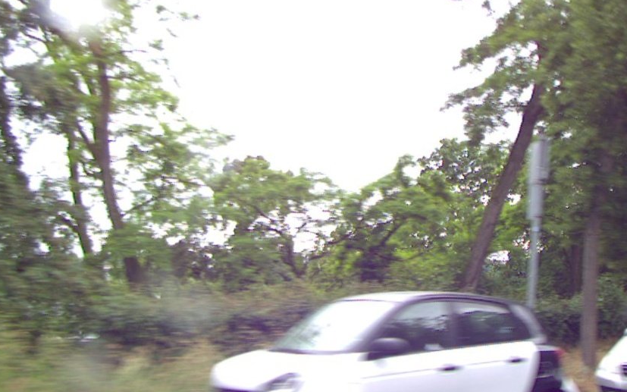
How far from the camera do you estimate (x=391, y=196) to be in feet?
58.9

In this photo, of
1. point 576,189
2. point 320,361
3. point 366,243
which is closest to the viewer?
point 320,361

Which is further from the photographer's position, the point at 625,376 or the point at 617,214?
the point at 617,214

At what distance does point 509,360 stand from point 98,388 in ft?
13.7

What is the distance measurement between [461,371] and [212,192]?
1146cm

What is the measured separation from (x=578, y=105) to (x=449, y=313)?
747 centimetres

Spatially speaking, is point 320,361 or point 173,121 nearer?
point 320,361

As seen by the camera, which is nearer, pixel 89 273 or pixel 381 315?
pixel 381 315

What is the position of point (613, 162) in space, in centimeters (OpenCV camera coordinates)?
(530, -55, 1336)

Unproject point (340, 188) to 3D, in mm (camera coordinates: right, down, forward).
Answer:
(637, -159, 17938)

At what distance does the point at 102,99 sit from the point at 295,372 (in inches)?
492

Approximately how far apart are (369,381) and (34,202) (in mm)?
9359

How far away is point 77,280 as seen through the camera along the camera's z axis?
42.1 ft

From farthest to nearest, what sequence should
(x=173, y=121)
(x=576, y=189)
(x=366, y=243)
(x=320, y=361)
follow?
(x=173, y=121) > (x=366, y=243) > (x=576, y=189) > (x=320, y=361)

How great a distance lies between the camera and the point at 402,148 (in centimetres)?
1897

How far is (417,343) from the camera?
6244 millimetres

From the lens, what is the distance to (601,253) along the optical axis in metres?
13.0

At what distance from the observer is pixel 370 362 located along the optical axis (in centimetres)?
596

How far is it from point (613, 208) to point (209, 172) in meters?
11.0

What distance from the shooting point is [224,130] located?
18969 millimetres

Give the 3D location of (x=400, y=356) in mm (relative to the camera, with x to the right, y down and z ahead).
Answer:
(723, 1278, 6097)

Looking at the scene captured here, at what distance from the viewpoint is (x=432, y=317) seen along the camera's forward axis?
21.3 ft

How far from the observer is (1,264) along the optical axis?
38.9 feet
